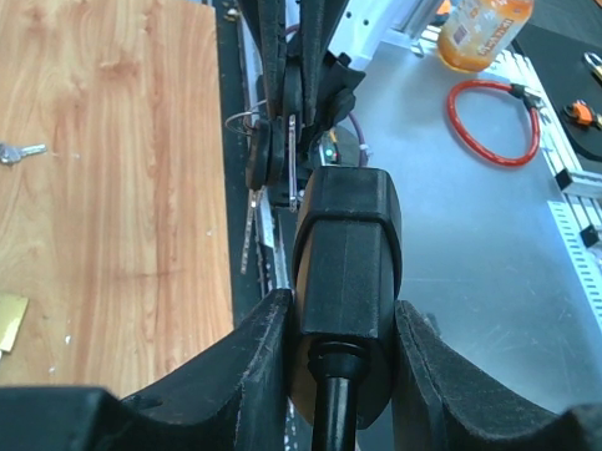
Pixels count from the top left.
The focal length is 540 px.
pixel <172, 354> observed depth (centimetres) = 46.9
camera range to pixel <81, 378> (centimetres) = 43.3
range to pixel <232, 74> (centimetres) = 69.6
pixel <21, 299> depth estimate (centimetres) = 43.6
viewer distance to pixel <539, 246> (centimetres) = 73.5
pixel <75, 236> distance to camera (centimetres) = 49.6
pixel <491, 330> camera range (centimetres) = 61.4
